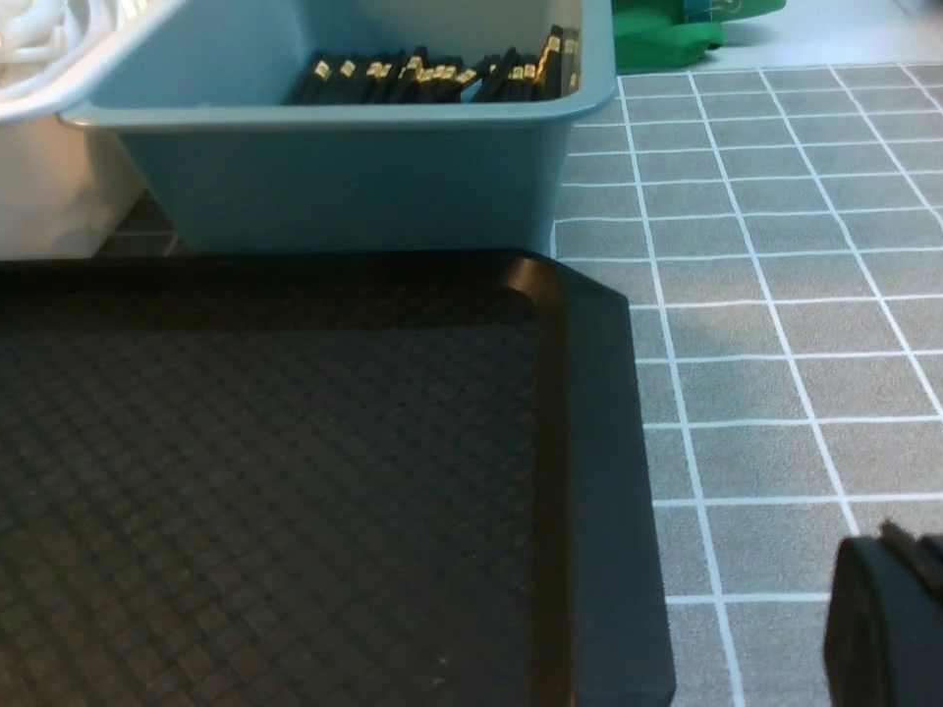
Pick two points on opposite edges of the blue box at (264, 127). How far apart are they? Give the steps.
True span ≈ 18.8 cm
Edge pixels: (83, 127), (570, 127)
Span in pixels = 570 − 83 = 487 px
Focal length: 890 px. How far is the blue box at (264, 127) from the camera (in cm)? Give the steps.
Distance from the camera = focal length × true span / span in pixels = 890 × 18.8 / 487 = 34.4 cm
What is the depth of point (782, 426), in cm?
30.9
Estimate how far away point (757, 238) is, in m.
0.402
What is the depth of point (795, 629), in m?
0.248
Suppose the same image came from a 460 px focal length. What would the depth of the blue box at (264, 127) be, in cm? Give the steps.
Distance from the camera = focal length × true span / span in pixels = 460 × 18.8 / 487 = 17.8 cm
